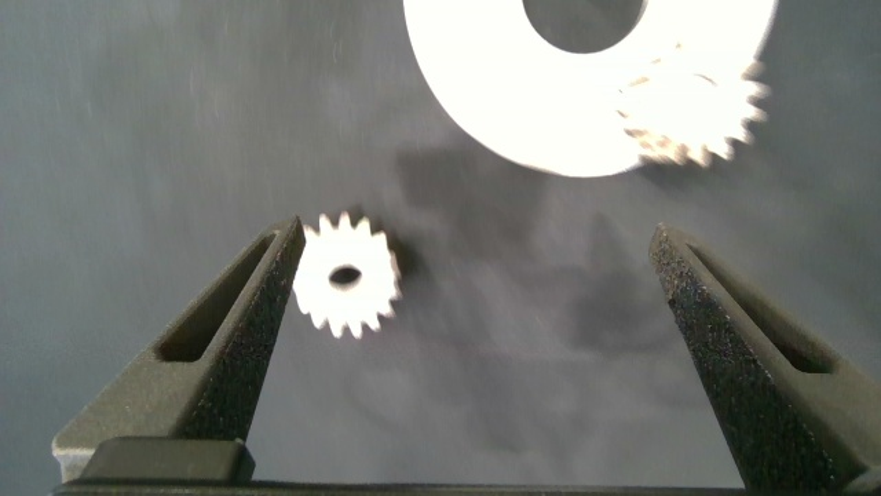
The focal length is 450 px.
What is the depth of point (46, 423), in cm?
21.0
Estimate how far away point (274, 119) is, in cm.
18.4
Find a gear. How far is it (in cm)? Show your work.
Position in the image: (347, 290)
Edges: (346, 212), (346, 327)
Size in the image = 327 - 212 = 115 px
Actual size: about 4.5 cm
Distance = focal length * actual size / size in the image = 450 * 4.5 / 115 = 17.6 cm
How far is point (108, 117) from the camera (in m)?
0.184
